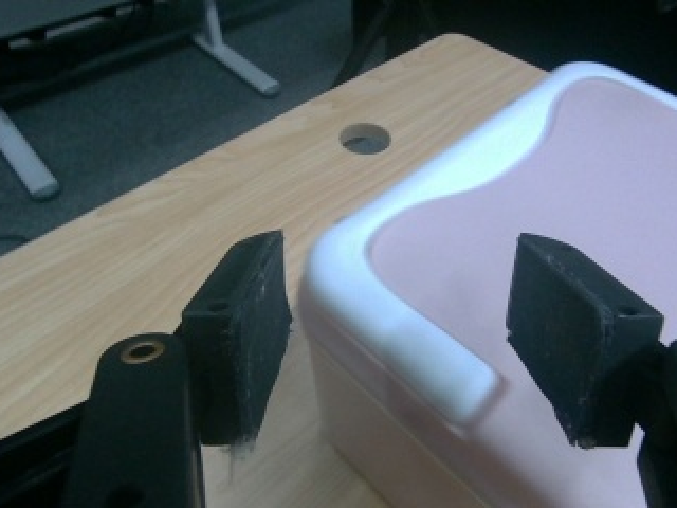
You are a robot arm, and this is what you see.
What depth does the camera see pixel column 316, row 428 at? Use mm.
273
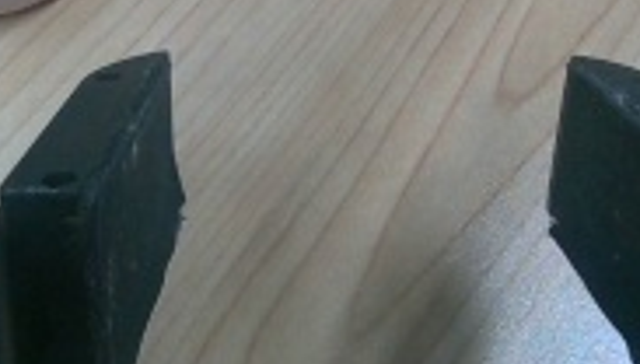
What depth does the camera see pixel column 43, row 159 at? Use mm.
74
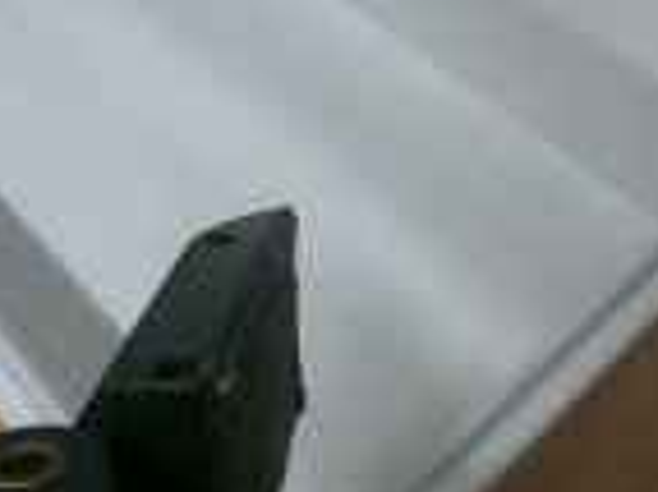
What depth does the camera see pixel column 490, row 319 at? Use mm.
171
